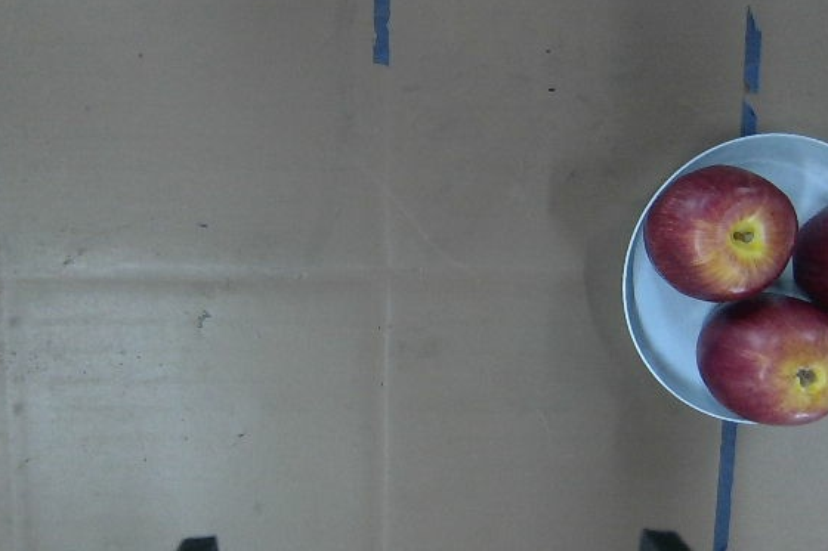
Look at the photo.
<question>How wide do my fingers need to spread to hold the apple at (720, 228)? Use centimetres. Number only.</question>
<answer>7.5</answer>
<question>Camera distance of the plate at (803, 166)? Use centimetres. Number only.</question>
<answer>43.2</answer>
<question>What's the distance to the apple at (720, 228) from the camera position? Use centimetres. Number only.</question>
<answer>37.5</answer>
